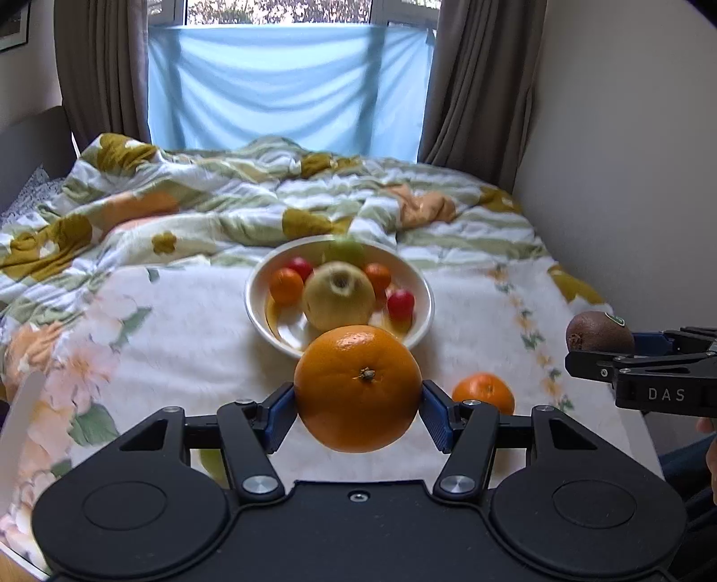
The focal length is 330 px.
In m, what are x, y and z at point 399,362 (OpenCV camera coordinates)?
(0.016, 0.019, 0.127)

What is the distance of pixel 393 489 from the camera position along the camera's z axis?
2.45 inches

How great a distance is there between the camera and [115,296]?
1.117 feet

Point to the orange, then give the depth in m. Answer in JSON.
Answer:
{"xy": [359, 387], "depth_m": 0.119}

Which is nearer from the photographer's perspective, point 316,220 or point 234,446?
point 234,446

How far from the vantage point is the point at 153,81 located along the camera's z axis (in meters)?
1.018

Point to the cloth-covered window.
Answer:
[287, 81]

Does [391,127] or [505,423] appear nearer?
[505,423]

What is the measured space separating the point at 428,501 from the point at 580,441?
5.2 cm

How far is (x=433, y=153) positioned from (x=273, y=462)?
1409 millimetres

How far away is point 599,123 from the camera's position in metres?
0.698

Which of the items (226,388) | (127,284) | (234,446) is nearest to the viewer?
(234,446)

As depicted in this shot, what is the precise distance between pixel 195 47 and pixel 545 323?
161.9 cm

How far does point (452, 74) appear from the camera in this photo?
1.062m

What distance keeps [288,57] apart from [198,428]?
1.521 m

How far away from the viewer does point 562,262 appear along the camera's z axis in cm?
98.9

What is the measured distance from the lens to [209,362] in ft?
0.973

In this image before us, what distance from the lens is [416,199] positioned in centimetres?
94.6

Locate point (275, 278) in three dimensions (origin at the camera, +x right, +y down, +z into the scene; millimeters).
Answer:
(-87, -36, 342)
